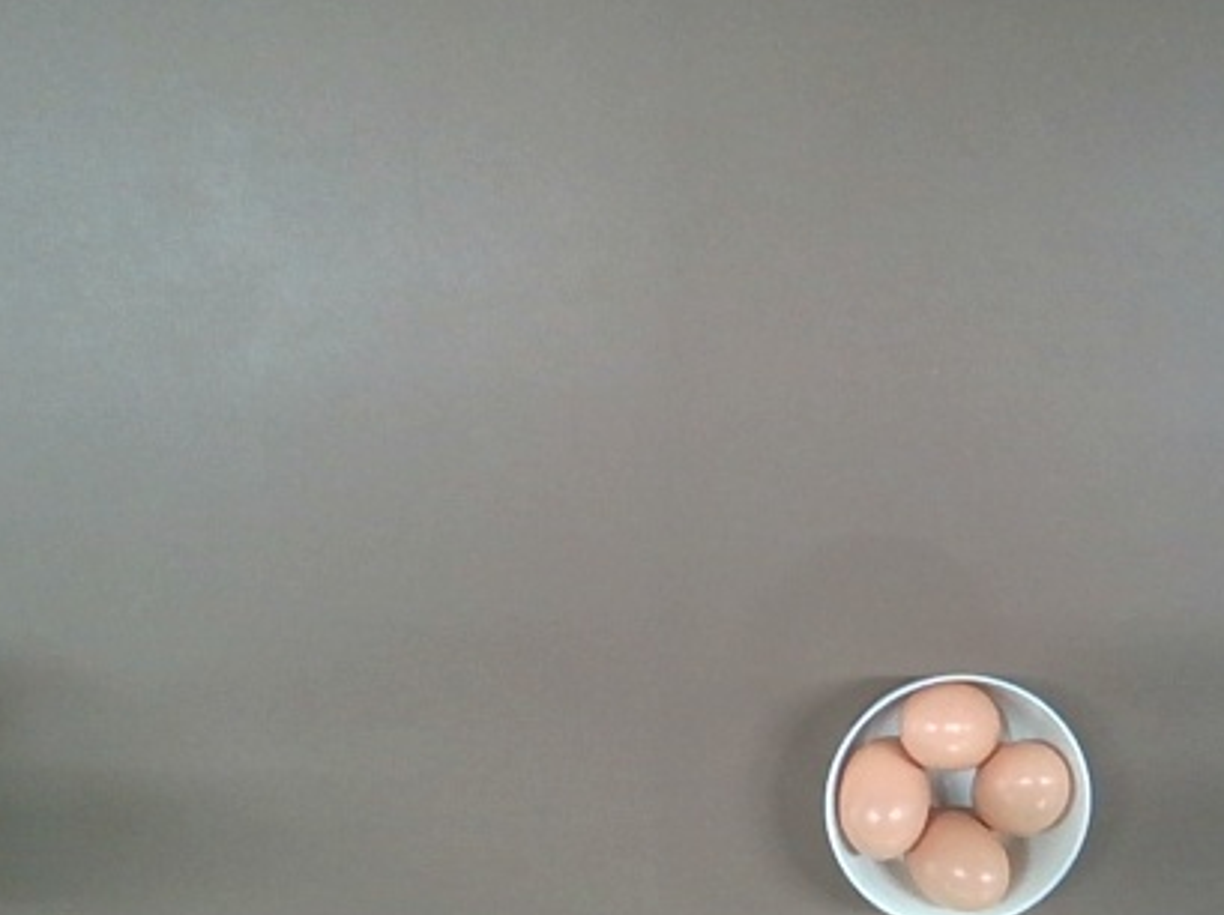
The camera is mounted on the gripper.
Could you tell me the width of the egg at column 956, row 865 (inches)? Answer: 1.7 in
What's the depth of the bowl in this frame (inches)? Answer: 20.8 in
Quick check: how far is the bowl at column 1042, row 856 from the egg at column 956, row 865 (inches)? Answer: 1.9 in
